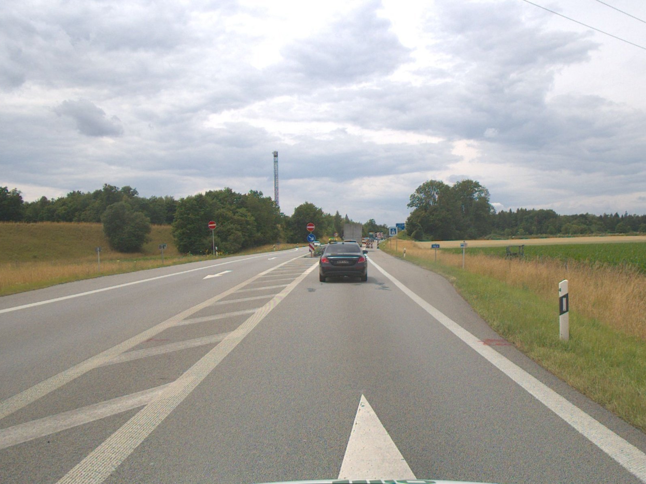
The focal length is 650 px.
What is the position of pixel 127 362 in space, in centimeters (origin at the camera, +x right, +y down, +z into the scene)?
(-242, 143, 821)

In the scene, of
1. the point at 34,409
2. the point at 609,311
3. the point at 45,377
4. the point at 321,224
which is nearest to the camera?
the point at 34,409

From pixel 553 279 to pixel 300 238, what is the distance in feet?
132

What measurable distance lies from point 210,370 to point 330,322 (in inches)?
190

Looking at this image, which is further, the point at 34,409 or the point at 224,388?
the point at 224,388

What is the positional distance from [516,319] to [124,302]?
9660mm

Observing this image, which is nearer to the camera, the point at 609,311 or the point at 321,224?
the point at 609,311

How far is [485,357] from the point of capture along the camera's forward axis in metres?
8.47

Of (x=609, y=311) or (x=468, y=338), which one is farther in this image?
(x=609, y=311)

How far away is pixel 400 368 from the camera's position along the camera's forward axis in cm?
777

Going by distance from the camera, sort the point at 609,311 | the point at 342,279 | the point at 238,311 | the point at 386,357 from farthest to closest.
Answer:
the point at 342,279, the point at 609,311, the point at 238,311, the point at 386,357

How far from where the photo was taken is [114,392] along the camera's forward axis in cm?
655

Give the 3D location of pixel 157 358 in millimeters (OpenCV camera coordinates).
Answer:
(-2109, 1418, 8404)

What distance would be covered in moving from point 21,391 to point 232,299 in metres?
10.4

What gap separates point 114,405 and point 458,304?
11.1m

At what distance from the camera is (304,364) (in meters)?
8.03

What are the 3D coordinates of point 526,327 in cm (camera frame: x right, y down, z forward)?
(327, 131, 1035)

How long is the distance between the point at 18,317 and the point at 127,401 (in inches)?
326

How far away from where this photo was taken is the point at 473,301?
51.9 feet

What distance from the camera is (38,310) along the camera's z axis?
14.3 m

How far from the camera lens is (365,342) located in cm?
983

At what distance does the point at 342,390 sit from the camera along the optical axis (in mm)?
6730

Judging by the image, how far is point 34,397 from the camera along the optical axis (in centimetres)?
635
